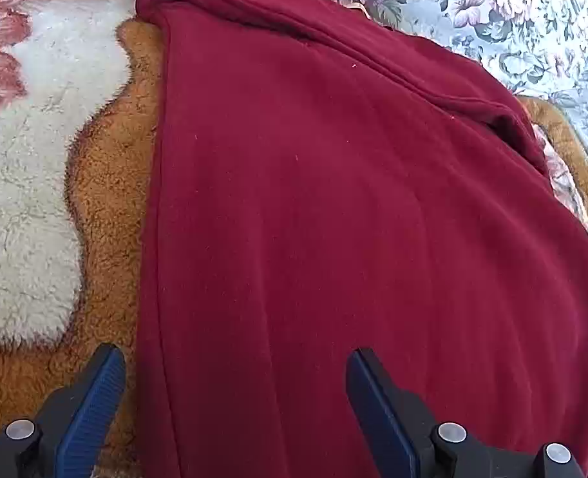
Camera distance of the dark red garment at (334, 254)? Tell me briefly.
Approximately 17.2cm.
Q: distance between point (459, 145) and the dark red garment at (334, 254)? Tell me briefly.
Around 14.0cm, point to point.
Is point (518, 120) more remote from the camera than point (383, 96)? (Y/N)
Y
